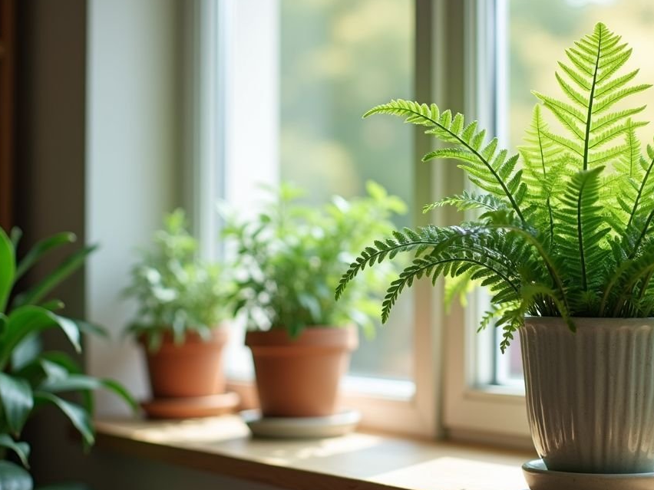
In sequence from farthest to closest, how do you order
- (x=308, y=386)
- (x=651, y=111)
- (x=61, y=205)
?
(x=61, y=205), (x=308, y=386), (x=651, y=111)

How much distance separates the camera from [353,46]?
6.21ft

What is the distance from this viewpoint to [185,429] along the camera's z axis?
181 cm

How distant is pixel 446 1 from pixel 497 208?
0.60 meters

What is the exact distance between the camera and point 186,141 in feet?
7.06

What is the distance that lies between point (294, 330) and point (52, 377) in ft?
1.58

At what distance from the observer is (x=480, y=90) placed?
1.55m

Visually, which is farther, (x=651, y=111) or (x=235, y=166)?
(x=235, y=166)

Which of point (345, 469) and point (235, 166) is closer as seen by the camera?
point (345, 469)

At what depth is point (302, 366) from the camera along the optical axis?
65.0 inches

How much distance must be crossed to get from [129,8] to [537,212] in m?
1.26

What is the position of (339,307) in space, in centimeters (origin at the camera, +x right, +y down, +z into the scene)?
(2, 11, 170)

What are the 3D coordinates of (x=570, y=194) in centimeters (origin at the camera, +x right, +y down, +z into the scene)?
(28, -6, 103)

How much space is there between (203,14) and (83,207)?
1.72 feet

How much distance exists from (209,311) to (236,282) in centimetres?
21

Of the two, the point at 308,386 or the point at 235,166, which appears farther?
the point at 235,166

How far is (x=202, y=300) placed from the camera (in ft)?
6.24

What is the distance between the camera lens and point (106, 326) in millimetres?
2000

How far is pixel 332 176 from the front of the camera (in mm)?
1941

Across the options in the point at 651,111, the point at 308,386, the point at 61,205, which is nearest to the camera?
the point at 651,111

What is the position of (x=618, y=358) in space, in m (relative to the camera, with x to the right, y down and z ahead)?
(0.33, 0.13, 1.04)

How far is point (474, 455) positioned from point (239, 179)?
3.03 feet

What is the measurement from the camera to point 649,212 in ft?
3.53
